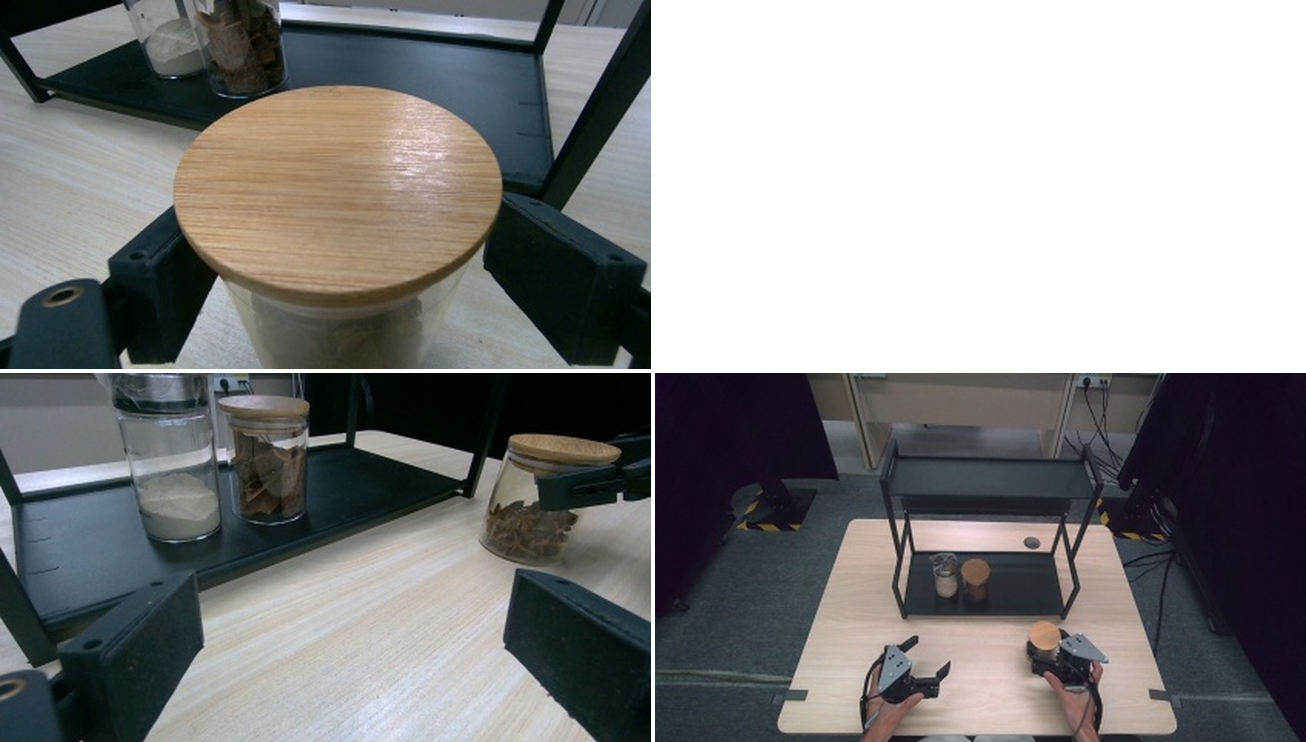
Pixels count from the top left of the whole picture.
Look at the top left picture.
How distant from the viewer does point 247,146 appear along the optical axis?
0.248 ft

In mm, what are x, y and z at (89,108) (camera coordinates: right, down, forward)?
(-194, -63, 273)

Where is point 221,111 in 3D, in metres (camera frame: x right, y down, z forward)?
(-0.074, -0.053, 0.240)

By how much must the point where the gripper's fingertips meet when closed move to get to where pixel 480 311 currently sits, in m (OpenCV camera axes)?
(0.053, 0.044, 0.019)

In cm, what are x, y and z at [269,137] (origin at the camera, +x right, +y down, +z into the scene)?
(-1.3, -1.1, 7.8)

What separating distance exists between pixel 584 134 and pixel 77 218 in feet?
0.80

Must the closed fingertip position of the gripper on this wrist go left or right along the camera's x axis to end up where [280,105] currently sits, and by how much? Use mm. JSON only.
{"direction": "left", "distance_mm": 21}

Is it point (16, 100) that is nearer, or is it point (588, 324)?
point (588, 324)

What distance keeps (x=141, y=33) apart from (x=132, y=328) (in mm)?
270

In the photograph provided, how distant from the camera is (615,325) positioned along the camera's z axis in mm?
60

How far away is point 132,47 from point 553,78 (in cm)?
39.8

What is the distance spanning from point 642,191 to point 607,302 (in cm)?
16.7

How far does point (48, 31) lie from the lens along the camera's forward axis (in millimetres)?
435

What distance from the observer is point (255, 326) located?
0.08 metres

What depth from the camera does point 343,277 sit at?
0.163 ft

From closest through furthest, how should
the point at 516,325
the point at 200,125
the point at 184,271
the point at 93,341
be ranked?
the point at 93,341 < the point at 184,271 < the point at 516,325 < the point at 200,125

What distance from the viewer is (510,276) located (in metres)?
0.08

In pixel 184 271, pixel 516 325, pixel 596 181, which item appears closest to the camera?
pixel 184 271

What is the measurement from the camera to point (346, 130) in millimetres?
79

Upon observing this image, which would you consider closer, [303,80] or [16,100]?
[303,80]

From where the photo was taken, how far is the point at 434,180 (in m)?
0.07

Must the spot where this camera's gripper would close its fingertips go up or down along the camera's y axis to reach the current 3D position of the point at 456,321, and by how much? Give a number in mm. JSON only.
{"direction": "down", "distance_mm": 47}

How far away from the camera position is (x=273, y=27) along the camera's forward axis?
0.783ft

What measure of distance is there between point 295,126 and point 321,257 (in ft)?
0.13

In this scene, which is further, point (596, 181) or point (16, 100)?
point (16, 100)

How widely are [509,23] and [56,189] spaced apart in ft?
1.51

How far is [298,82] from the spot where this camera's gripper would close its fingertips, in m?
0.18
